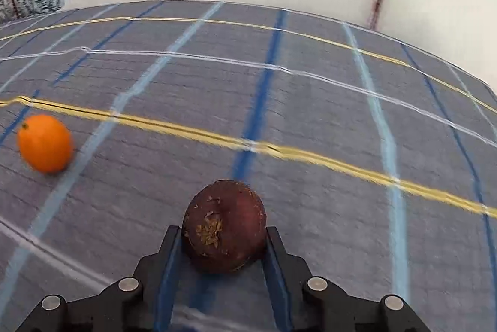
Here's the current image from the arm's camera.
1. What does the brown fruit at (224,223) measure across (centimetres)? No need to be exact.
That'd be about 4 cm.
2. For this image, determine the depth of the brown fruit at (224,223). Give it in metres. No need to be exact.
It's roughly 0.11 m from the lens.
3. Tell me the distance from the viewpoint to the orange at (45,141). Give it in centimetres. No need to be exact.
I'd estimate 13 cm.
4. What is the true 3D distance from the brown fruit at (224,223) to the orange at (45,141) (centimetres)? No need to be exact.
Around 12 cm.
